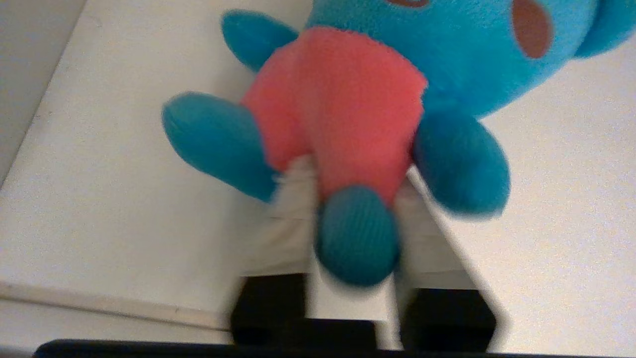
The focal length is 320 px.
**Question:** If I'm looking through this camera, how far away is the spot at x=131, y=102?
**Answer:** 17.0 cm.

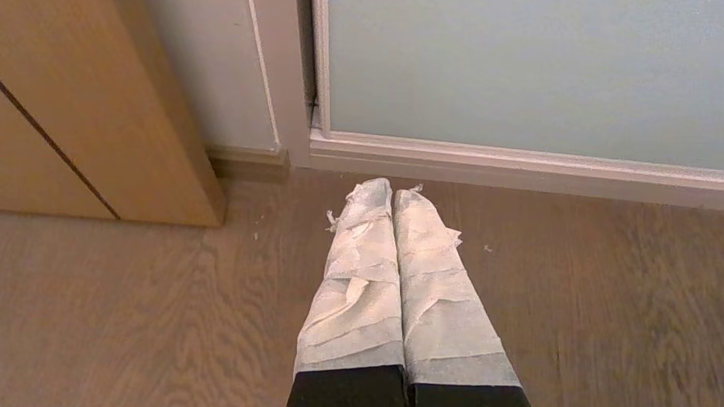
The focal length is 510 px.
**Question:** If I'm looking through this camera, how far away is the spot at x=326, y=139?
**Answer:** 75.6 cm.

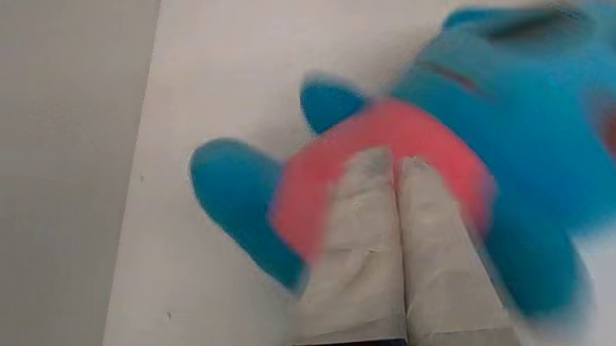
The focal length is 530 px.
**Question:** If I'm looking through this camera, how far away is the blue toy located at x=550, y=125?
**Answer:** 16.0 cm.

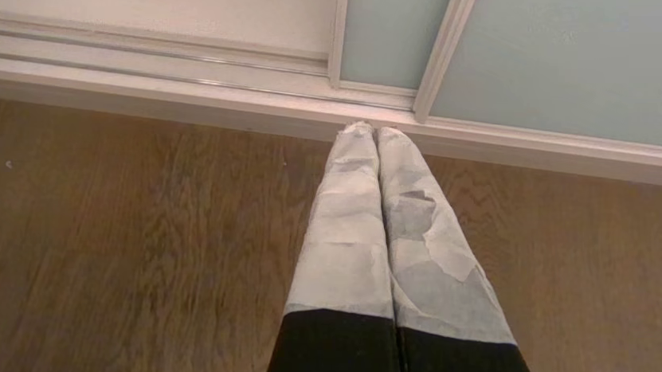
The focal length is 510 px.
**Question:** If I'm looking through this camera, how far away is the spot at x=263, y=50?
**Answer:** 74.7 cm.

